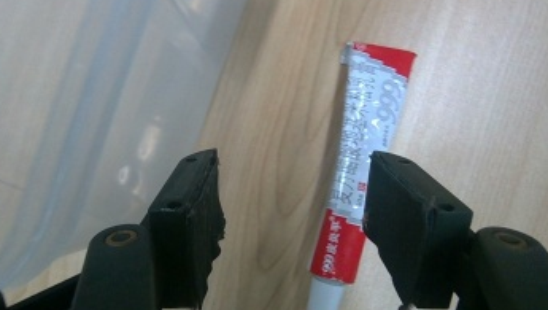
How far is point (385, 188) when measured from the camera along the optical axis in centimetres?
9.5

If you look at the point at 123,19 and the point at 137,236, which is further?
the point at 123,19

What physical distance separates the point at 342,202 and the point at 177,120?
93 mm

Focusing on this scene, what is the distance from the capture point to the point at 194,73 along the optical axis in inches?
7.09

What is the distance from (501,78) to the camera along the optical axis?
0.557 ft

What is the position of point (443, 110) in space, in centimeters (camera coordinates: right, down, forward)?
(8.2, -2.1, 17.0)

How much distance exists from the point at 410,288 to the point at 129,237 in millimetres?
64

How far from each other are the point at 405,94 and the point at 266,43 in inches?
2.92

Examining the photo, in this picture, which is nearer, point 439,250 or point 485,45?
point 439,250

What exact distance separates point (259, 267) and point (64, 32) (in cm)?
16.5

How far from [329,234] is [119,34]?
15.0cm

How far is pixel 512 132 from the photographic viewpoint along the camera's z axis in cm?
16.8

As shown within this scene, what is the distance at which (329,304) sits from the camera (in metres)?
0.150

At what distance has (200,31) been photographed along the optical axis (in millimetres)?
181

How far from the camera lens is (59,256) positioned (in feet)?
0.587

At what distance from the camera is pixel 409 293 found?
8.0 cm

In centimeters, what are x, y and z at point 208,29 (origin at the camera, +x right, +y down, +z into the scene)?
(-3.4, -6.5, 18.1)

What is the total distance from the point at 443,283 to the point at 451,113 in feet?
0.379

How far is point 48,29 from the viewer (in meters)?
0.187

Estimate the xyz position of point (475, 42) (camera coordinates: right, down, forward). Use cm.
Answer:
(9.8, -5.5, 17.2)

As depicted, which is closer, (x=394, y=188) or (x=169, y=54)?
(x=394, y=188)
